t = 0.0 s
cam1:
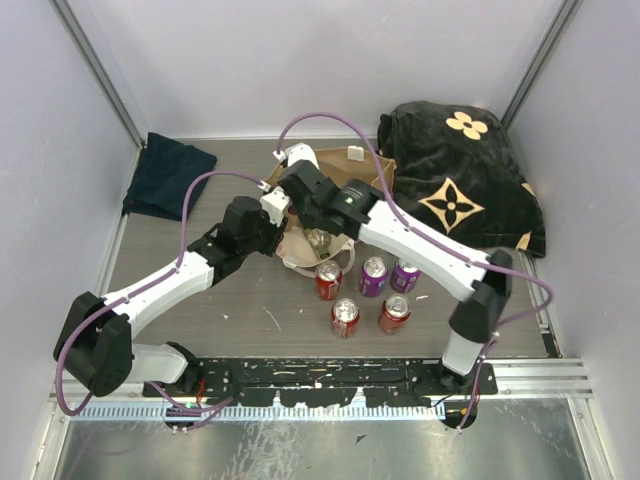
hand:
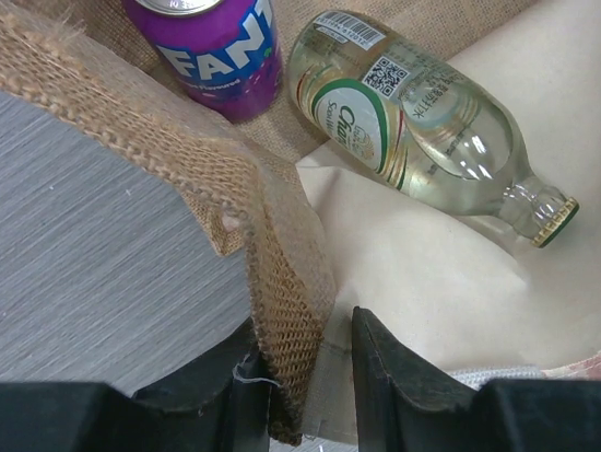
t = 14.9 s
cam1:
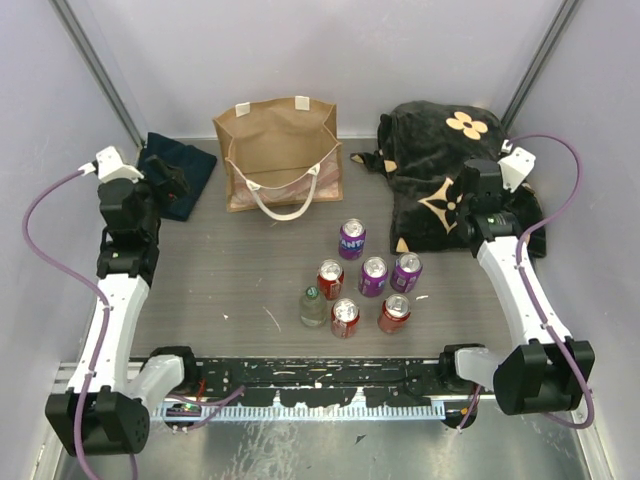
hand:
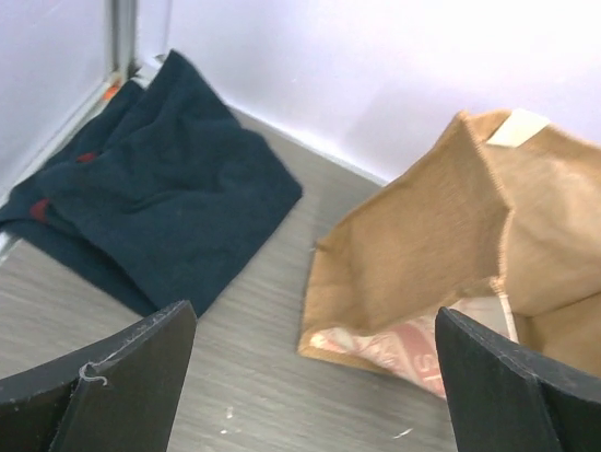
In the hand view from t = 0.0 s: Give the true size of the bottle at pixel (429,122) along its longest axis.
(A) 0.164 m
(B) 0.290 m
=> (A)
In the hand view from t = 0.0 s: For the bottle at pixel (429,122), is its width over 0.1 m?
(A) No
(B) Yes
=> (A)
